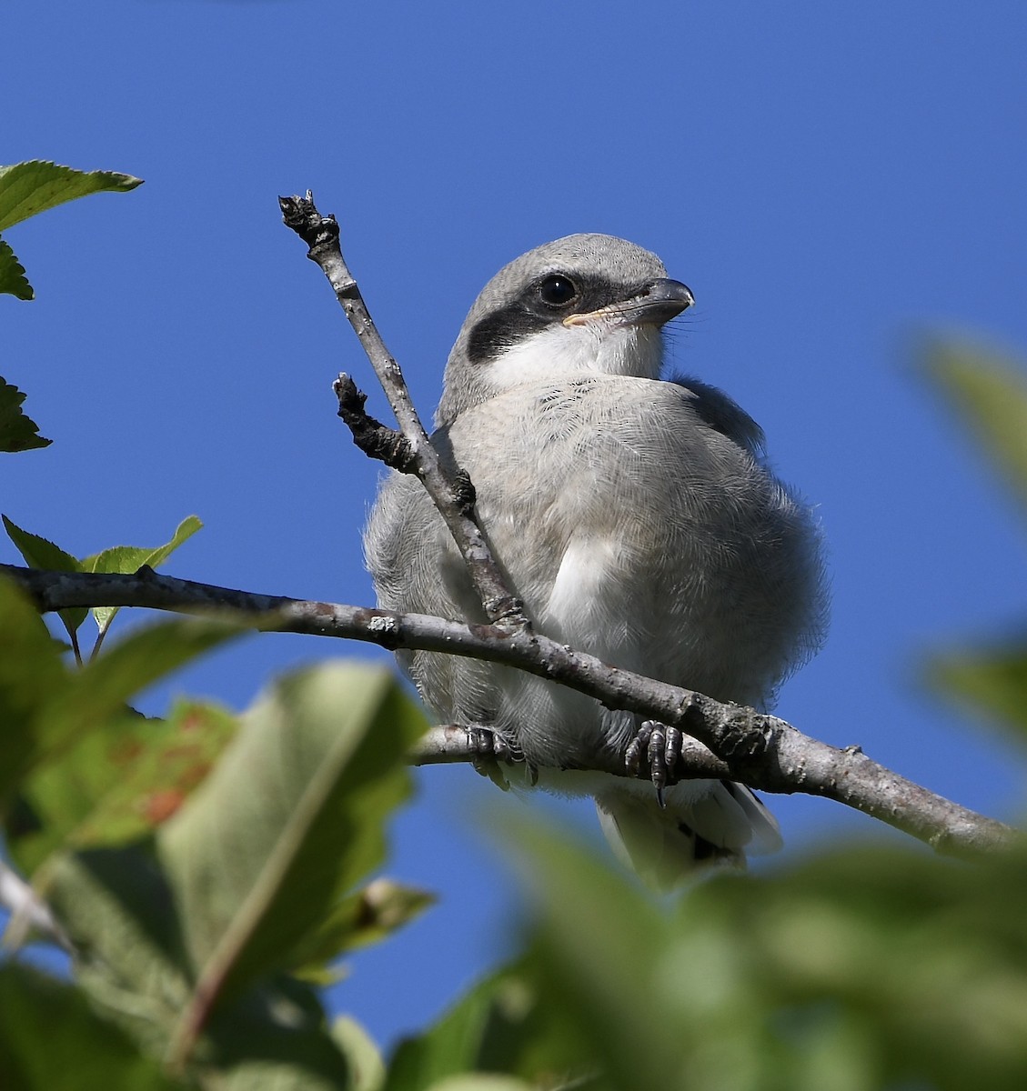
open gripper how much for the gray bird near column 605, row 540, in centimeters? Round it.
8
Compute the real length of the tree branch near column 406, row 415. [centimeters] Round it.
8
camera to the gray bird near column 605, row 540 distance pls
[centimeters] Round it.
41
What distance is there between the tree branch near column 406, row 415 and the gray bird near column 605, row 540, in centimeters? Round it.
8
